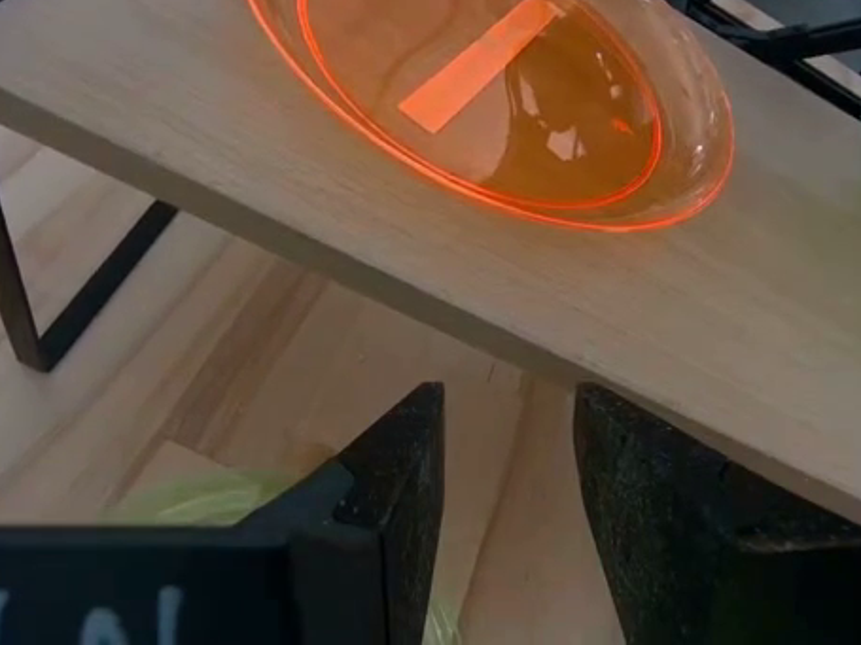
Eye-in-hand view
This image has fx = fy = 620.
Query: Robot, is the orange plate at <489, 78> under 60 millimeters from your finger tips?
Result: no
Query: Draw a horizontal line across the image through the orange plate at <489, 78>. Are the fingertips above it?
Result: no
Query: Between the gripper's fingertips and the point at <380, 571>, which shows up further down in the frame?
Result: the point at <380, 571>
